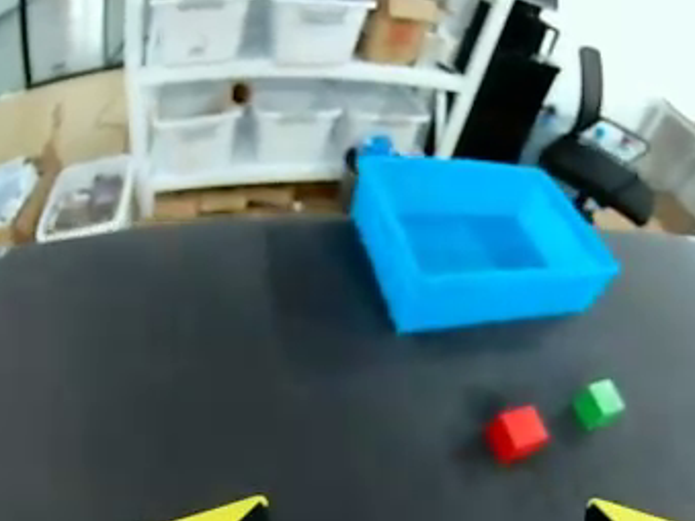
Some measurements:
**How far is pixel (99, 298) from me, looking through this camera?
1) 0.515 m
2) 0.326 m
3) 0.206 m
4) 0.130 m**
2

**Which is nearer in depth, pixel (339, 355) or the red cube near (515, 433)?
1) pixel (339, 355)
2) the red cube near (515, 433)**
2

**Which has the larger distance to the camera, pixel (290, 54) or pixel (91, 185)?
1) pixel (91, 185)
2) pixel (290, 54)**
1

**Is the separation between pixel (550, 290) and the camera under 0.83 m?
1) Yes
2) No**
1

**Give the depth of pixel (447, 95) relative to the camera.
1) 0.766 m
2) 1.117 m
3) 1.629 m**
3

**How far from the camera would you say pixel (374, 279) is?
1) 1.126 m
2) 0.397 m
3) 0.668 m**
2

